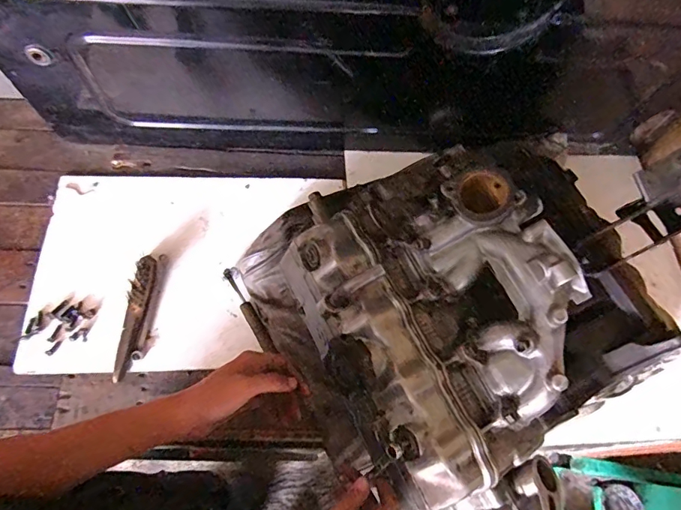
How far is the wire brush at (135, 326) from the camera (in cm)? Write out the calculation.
Opposite edges: (149, 254), (116, 383)
Actual size across the view ~ 21.4 cm
Size in the image = sqrt((149 - 116)**2 + (383 - 254)**2) = 133 px
Focal length ~ 460 px
Distance = focal length * actual size / size in the image = 460 * 21.4 / 133 = 74.0 cm
